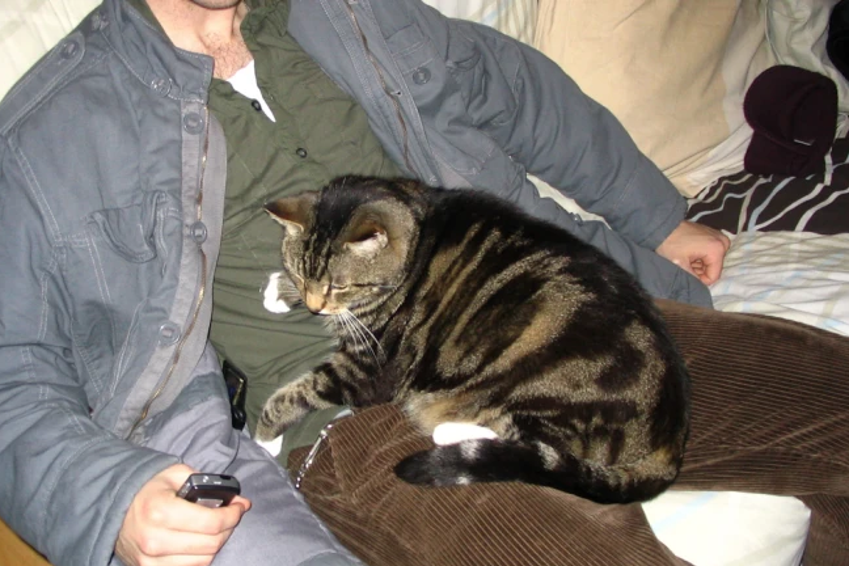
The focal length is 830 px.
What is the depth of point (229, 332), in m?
1.054
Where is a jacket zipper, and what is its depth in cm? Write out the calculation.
Position in the image: (194, 313)
Endpoints: (131, 436), (207, 114)
Size in the image = sqrt((207 - 131)**2 + (436 - 114)**2) = 331 px
True size ~ 37.0 cm
Distance = focal length * true size / size in the image = 830 * 37.0 / 331 = 92.8 cm
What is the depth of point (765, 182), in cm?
136.8
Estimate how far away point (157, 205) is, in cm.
91.4
